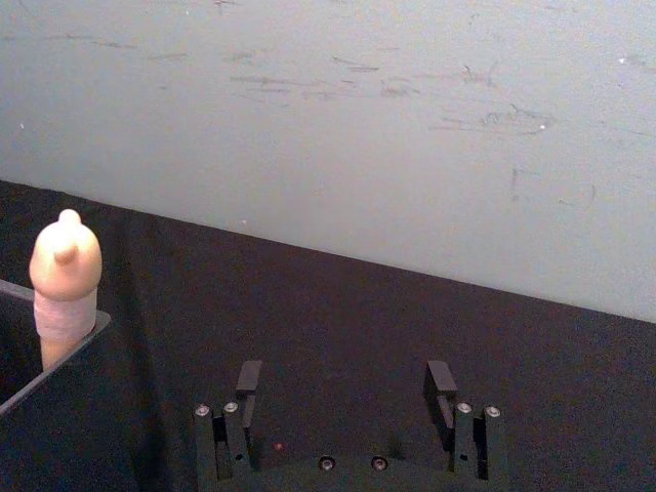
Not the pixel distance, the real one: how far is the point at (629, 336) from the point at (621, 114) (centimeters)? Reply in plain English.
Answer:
Straight line: 18.1 cm.
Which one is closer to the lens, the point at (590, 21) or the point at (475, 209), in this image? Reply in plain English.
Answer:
The point at (590, 21) is nearer the lens.
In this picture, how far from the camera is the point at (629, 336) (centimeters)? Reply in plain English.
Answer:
33.3 cm, roughly.
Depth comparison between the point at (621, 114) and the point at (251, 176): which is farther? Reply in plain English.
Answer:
I'd go with the point at (251, 176).
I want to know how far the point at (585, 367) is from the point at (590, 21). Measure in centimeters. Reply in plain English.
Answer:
Close to 24.8 cm.
